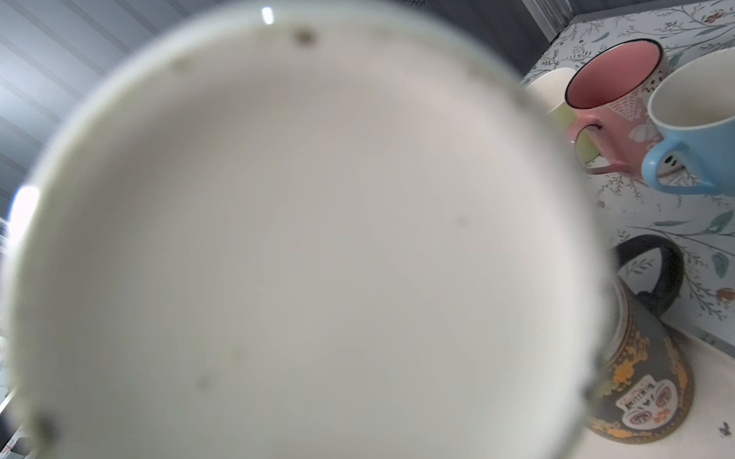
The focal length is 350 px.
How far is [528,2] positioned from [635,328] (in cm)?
70.6

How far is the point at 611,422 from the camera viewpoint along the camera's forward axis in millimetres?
273

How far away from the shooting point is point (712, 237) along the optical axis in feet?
1.073

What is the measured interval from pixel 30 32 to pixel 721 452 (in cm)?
94.6

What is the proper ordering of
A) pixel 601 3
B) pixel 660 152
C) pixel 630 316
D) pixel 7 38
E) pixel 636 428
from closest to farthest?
pixel 630 316, pixel 636 428, pixel 660 152, pixel 7 38, pixel 601 3

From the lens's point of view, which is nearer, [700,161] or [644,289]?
[700,161]

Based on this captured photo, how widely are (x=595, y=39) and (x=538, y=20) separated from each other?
187 mm

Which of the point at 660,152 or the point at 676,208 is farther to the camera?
the point at 676,208

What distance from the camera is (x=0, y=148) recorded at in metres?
0.571

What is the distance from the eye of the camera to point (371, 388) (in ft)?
0.275

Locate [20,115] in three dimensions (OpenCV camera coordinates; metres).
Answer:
(-0.606, -0.187, 0.558)

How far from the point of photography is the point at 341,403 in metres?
0.082

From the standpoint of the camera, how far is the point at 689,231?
0.343 m

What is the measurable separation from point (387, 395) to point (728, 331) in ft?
1.135

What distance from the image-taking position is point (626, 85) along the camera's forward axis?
1.266ft

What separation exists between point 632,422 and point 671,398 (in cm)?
3.2

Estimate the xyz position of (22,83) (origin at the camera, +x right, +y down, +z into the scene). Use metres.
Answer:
(-0.589, -0.233, 0.542)

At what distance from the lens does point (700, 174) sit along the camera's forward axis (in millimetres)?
320

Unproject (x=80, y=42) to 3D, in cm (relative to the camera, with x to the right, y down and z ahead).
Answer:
(-48.8, -29.8, 53.7)

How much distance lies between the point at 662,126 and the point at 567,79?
0.574 feet

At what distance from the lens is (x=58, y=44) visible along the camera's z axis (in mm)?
531

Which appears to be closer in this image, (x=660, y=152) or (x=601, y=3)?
(x=660, y=152)

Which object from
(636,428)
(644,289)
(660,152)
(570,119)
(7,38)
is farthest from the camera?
(7,38)
